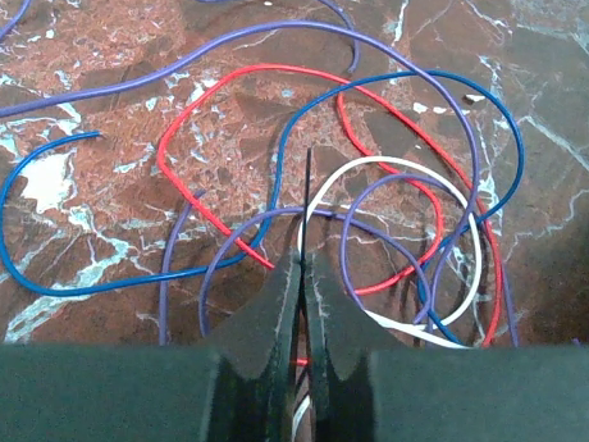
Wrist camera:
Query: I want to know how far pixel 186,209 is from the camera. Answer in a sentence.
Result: In camera coordinates, pixel 186,209 has a depth of 16.6 centimeters.
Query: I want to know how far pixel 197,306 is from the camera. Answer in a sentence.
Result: In camera coordinates, pixel 197,306 has a depth of 15.2 centimeters.
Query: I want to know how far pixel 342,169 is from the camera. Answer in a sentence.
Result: In camera coordinates, pixel 342,169 has a depth of 18.6 centimeters.
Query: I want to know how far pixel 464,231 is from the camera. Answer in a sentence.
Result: In camera coordinates, pixel 464,231 has a depth of 18.6 centimeters.
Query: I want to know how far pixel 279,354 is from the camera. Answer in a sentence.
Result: In camera coordinates, pixel 279,354 has a depth of 7.9 centimeters.
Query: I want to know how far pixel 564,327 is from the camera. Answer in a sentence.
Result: In camera coordinates, pixel 564,327 has a depth of 17.7 centimeters.
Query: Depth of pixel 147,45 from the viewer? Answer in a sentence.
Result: Pixel 147,45 appears at a camera distance of 19.6 centimeters.
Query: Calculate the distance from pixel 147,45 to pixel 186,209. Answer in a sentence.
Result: The distance from pixel 147,45 to pixel 186,209 is 7.5 centimeters.
